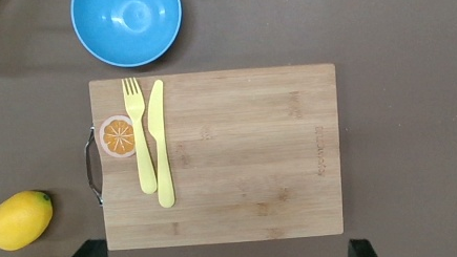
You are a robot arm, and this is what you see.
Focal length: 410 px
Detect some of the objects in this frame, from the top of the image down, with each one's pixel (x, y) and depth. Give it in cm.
- yellow fork: [133, 100], 53.9 cm
- yellow knife: [156, 125], 54.4 cm
- wooden cutting board: [253, 154], 55.2 cm

